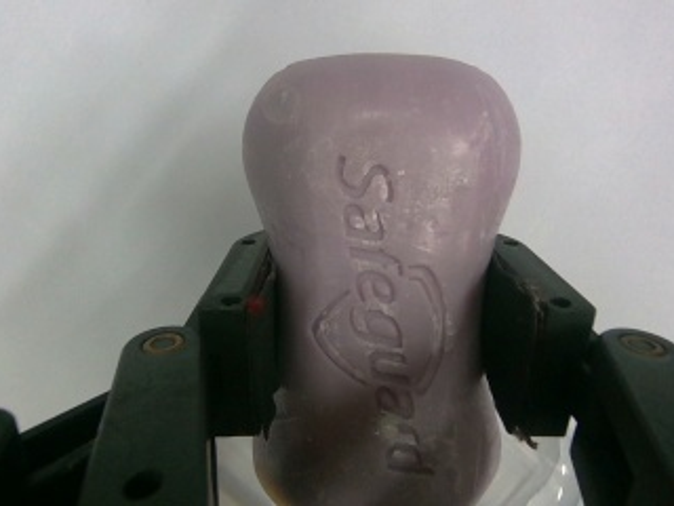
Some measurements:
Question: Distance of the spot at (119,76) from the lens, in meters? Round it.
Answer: 0.16 m

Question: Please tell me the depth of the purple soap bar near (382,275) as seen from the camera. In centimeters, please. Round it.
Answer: 7 cm

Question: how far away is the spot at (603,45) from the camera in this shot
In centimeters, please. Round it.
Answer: 16 cm

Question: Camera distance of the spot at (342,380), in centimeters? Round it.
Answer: 7 cm

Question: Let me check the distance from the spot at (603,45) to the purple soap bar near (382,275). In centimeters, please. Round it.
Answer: 15 cm

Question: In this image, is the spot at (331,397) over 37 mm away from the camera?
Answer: Yes

